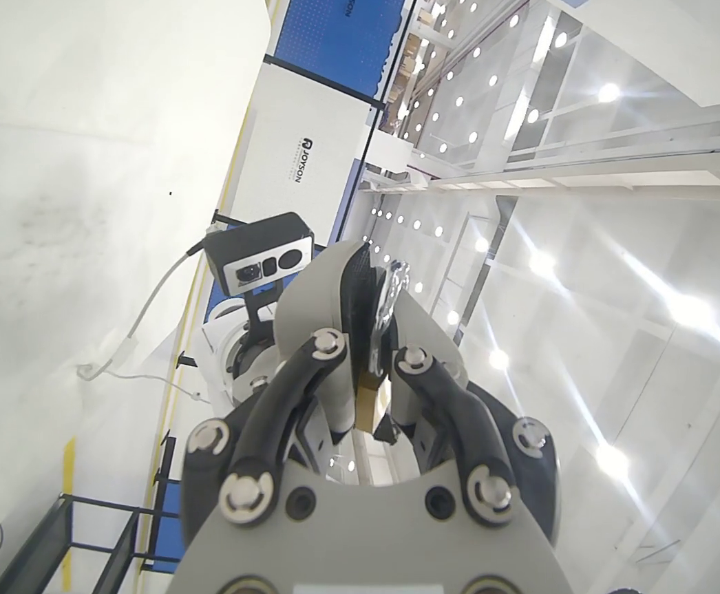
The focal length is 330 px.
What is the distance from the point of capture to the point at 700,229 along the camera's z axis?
4.590 metres

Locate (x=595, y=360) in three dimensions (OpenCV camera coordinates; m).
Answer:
(4.148, 1.130, 5.539)

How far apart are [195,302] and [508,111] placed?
6674mm

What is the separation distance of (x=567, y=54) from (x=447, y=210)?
3.926 metres

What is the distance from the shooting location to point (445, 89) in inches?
305.12

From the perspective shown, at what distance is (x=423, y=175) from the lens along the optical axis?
7864mm

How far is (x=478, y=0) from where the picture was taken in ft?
20.509

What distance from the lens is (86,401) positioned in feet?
1.192

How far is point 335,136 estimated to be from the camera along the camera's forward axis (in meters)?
2.941

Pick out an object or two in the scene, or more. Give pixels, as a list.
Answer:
- padlock [367, 401]

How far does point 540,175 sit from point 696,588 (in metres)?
6.850

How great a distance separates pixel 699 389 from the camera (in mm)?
4414

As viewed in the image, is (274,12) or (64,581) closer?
(64,581)

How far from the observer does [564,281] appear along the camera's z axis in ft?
19.924

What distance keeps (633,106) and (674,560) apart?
281.48 inches

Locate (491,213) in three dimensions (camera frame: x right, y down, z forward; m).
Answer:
(2.949, -1.883, 7.135)

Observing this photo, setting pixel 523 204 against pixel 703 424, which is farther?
pixel 523 204
